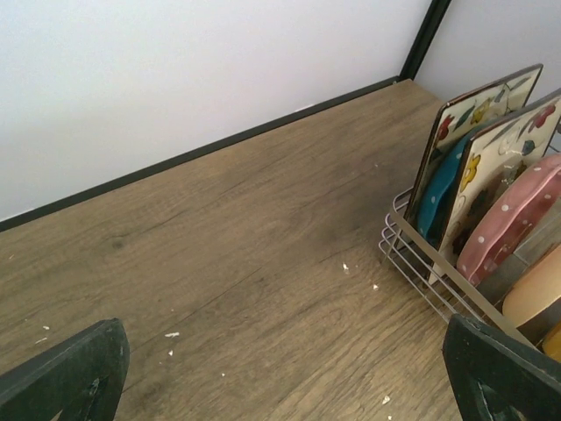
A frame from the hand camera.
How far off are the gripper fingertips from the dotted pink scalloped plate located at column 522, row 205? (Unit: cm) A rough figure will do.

Roughly 35 cm

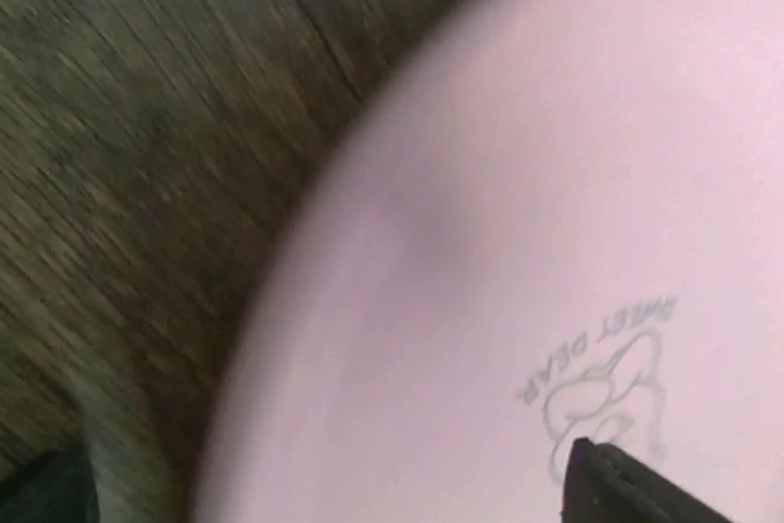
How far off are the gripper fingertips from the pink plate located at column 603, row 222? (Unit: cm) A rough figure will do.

Roughly 8 cm

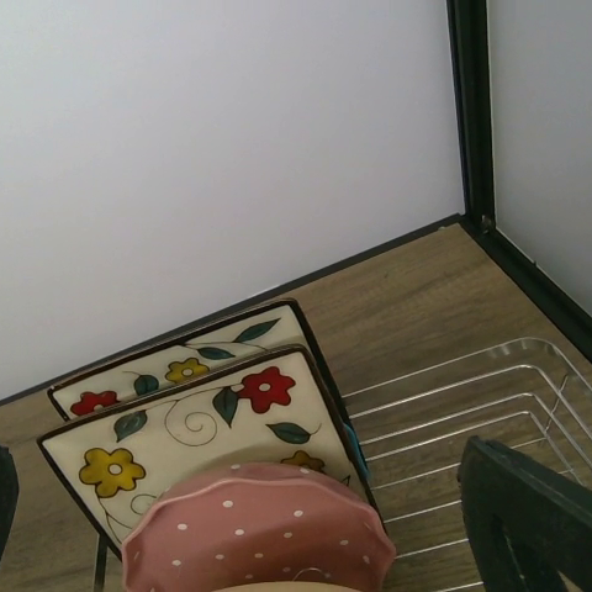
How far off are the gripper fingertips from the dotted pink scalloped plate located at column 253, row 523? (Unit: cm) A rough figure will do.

Roughly 27 cm

